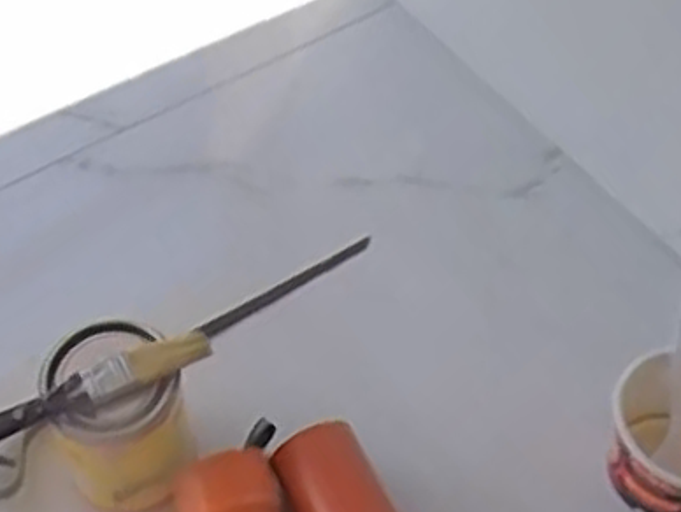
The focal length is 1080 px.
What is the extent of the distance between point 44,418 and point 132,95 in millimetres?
389

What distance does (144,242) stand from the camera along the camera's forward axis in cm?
87.0

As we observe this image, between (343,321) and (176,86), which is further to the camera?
(176,86)

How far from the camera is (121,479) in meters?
0.66

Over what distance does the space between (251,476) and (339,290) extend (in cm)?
20.8

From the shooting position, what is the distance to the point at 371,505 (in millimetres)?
649

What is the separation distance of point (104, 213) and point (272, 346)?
18.6cm

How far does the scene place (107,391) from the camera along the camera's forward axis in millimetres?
628

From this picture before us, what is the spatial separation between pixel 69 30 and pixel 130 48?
0.08 m

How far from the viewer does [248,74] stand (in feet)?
3.18

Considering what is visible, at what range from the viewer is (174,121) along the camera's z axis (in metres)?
0.95

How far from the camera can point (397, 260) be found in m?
0.84

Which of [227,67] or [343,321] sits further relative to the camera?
[227,67]

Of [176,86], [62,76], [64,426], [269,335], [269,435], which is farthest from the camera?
[62,76]

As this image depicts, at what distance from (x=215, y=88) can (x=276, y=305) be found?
0.25 metres

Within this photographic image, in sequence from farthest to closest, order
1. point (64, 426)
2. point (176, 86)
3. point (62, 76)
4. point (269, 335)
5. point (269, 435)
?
point (62, 76) > point (176, 86) > point (269, 335) > point (269, 435) > point (64, 426)

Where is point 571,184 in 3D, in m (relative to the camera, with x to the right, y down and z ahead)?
(0.183, -0.056, 0.875)

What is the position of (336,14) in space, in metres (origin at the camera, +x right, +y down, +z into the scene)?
(-0.004, -0.218, 0.987)

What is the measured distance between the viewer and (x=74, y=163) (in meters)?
0.90

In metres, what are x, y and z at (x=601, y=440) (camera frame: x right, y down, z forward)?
(0.173, 0.123, 0.727)

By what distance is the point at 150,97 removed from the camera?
3.066 feet

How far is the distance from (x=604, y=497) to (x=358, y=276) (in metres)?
0.24

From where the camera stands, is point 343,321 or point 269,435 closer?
point 269,435
